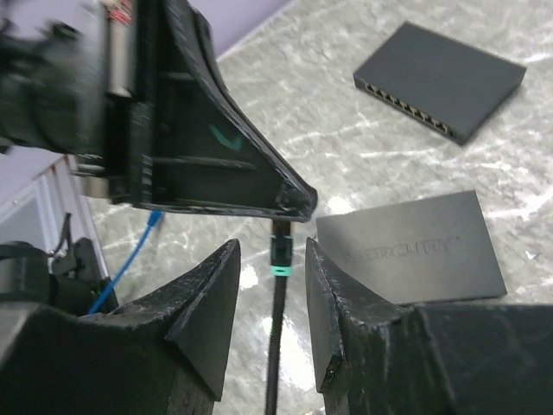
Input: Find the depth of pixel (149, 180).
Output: Roughly 15.7 centimetres from the viewpoint.
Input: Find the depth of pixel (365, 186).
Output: Roughly 39.2 centimetres from the viewpoint.
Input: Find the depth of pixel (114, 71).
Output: Roughly 14.3 centimetres from the viewpoint.
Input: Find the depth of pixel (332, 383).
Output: Roughly 7.0 centimetres from the viewpoint.
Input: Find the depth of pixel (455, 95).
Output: Roughly 37.0 centimetres from the viewpoint.
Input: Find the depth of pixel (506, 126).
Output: Roughly 36.3 centimetres from the viewpoint.
